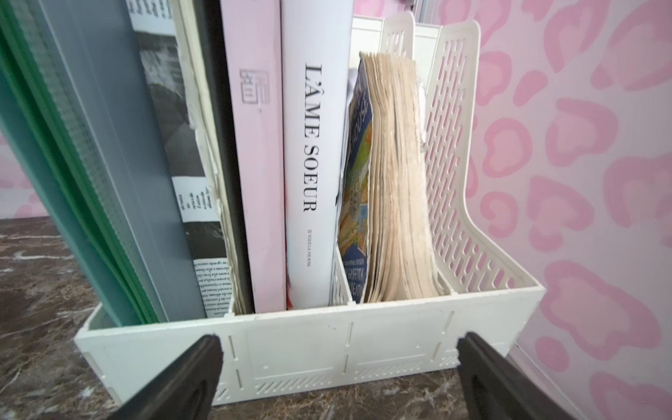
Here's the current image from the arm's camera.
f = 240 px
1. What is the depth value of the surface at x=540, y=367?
Around 29.2 centimetres.
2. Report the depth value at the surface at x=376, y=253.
Around 18.4 centimetres.
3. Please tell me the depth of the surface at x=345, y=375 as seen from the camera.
Around 20.1 centimetres.
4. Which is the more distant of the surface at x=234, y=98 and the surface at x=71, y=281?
The surface at x=71, y=281.
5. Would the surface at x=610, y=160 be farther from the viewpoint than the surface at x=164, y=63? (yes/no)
Yes.
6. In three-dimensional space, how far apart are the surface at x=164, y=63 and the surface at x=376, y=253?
Around 17.2 centimetres.
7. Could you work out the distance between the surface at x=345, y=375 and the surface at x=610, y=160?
Around 29.6 centimetres.
